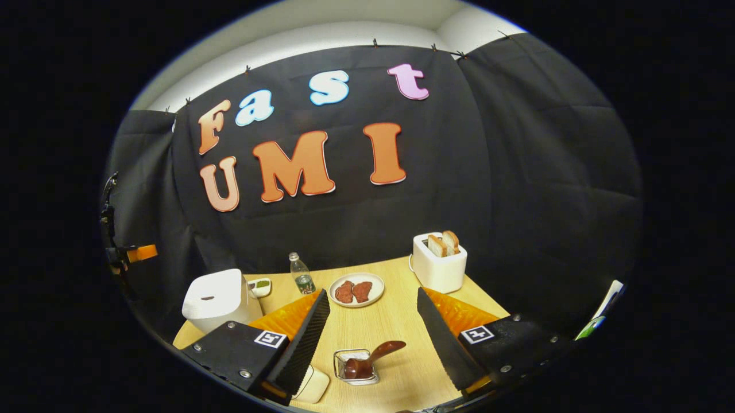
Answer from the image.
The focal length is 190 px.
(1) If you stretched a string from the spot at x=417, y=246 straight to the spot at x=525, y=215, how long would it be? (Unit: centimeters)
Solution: 54.8cm.
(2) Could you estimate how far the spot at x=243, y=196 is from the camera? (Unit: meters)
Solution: 0.771m.
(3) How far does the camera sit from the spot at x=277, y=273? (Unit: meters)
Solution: 0.896m.
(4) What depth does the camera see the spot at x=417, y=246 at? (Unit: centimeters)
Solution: 62.1cm.
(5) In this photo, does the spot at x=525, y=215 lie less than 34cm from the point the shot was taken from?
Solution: No.
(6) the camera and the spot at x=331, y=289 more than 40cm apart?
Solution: Yes.
